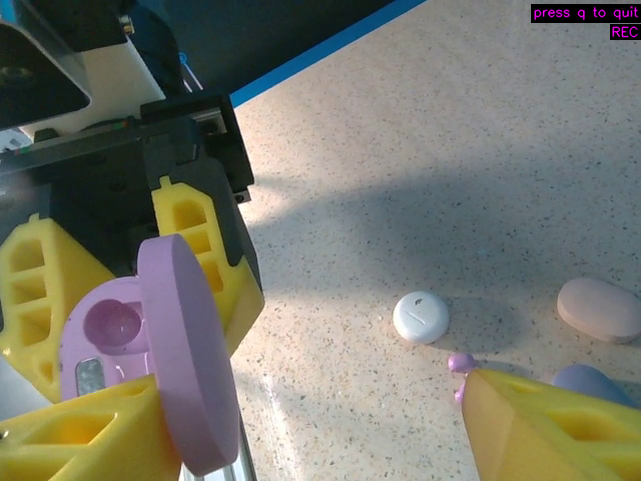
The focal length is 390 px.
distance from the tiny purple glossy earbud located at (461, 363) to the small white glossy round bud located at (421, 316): 5.1 cm
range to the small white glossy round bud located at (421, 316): 34.9 cm
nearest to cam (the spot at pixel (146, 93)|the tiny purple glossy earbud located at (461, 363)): the spot at pixel (146, 93)
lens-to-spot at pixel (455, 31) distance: 58.9 cm
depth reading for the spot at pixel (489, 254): 38.2 cm
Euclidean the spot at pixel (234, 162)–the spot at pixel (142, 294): 9.9 cm
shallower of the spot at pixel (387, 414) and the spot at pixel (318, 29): the spot at pixel (387, 414)
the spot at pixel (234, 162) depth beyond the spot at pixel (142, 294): 8.9 cm
